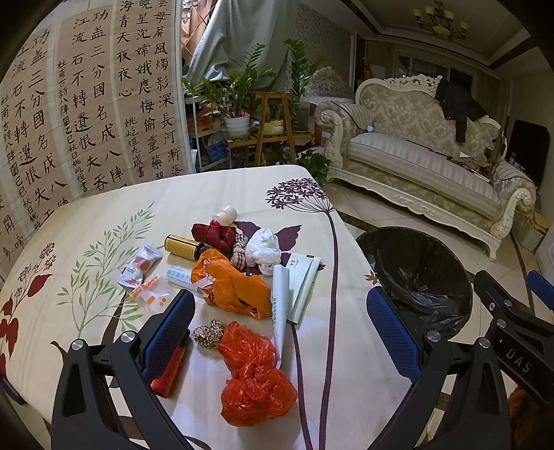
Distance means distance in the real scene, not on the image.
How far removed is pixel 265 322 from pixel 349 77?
16.419 ft

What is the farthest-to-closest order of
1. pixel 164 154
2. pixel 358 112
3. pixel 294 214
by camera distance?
pixel 358 112 > pixel 164 154 > pixel 294 214

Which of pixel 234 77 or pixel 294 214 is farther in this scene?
pixel 234 77

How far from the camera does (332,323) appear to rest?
0.182 m

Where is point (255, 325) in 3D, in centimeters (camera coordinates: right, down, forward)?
(-2.3, 8.6, 18.3)

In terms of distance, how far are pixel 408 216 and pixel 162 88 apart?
69.25 inches

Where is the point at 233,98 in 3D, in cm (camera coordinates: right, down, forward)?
(-27.2, -79.4, 105.6)

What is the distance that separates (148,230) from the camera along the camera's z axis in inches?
11.48

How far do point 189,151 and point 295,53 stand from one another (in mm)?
830

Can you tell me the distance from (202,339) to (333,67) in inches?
173.25

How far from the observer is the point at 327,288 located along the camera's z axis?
0.214 m

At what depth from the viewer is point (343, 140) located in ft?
4.699

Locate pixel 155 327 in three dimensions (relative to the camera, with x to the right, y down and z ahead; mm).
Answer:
(-52, 40, 72)

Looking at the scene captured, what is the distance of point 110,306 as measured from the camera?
181 mm

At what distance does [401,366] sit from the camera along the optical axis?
6.3 cm

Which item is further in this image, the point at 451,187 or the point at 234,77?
the point at 451,187

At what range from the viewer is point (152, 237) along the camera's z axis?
279mm

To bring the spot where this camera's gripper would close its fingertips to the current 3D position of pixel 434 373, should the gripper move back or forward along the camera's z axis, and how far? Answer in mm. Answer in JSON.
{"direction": "back", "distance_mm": 87}

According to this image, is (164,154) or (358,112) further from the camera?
(358,112)

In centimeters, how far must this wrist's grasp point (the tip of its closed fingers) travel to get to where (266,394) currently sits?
7.1

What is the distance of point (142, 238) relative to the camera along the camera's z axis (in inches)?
10.92

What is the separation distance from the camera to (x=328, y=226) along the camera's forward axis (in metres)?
0.294

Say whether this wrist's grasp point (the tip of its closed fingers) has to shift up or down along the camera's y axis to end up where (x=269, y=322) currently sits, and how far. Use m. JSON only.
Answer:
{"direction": "down", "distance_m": 0.048}

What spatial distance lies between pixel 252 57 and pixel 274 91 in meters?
0.513

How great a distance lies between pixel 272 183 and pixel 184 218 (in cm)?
17.9

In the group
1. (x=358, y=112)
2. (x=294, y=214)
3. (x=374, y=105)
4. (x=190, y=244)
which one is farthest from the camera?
(x=374, y=105)

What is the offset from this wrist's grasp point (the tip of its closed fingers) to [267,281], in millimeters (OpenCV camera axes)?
(-13, 17, 93)
